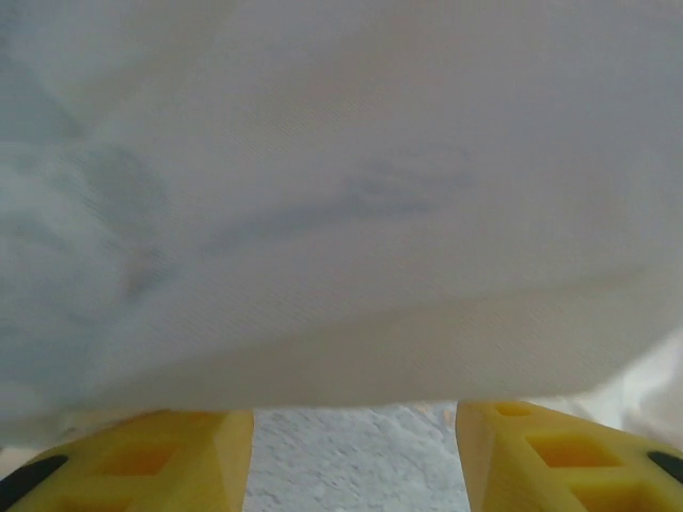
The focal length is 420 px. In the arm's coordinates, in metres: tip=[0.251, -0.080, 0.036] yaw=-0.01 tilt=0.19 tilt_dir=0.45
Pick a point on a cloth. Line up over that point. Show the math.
Cloth: pixel (273, 202)
Where the gripper would land: (337, 353)
Error right in the picture ≈ -0.014 m
Error up in the picture ≈ 0.043 m
Picture right, in the arm's axes = (cos(yaw), sin(yaw)) = (cos(-0.01), sin(-0.01)) = (1.000, -0.010)
Picture up, in the arm's axes = (-sin(yaw), cos(yaw)) = (0.010, 1.000)
Move = error right * picture right + error up * picture up = -0.014 * (1.000, -0.010) + 0.043 * (0.010, 1.000) = (-0.014, 0.043) m
New position = tip + move = (0.251, -0.080) + (-0.014, 0.043) = (0.237, -0.037) m
Distance to move = sqrt((-0.014)^2 + 0.043^2) = 0.045 m
Lined up to begin with (within 0.02 m)? 0.045 >= 0.02, so no
